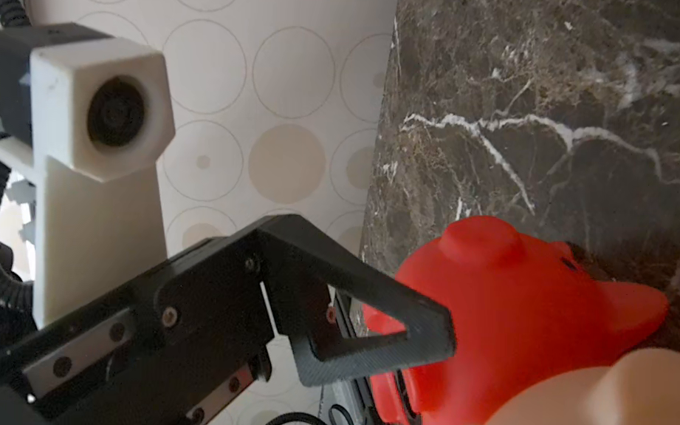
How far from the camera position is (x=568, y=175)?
0.286 meters

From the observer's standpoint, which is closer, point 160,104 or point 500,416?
point 160,104

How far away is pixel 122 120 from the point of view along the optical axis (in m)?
0.137

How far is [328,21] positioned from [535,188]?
0.381 m

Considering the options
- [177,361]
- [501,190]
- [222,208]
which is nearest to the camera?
[177,361]

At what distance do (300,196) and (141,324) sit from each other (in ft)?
1.741

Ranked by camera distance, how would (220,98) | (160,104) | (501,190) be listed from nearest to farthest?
(160,104)
(501,190)
(220,98)

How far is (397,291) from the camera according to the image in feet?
0.537

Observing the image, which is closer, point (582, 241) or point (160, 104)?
point (160, 104)

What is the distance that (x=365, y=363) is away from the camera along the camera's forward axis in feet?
0.594

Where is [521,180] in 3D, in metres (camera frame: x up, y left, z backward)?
(0.018, -0.110, -0.325)

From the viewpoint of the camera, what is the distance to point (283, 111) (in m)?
0.639

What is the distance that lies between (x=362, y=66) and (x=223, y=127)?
7.48 inches

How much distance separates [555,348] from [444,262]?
0.173 feet

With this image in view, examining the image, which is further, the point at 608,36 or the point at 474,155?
the point at 474,155

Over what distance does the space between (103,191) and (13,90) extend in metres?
0.037

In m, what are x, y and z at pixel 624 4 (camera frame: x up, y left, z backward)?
(0.091, -0.131, -0.255)

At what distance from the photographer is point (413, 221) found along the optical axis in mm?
490

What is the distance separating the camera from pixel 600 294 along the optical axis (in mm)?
222

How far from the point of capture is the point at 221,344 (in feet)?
0.615

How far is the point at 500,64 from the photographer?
1.158 feet

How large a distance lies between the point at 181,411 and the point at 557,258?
167mm

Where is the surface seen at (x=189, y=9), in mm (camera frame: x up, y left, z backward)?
(220, 177, -568)
